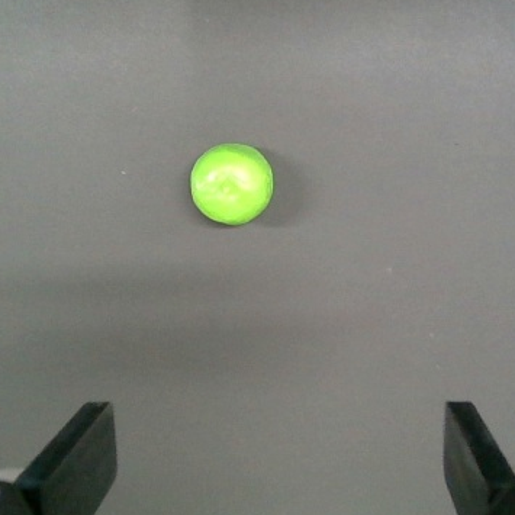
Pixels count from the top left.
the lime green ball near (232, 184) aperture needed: 3.0 inches.
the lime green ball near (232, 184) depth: 19.9 inches.
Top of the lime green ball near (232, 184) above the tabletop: 2.8 inches.
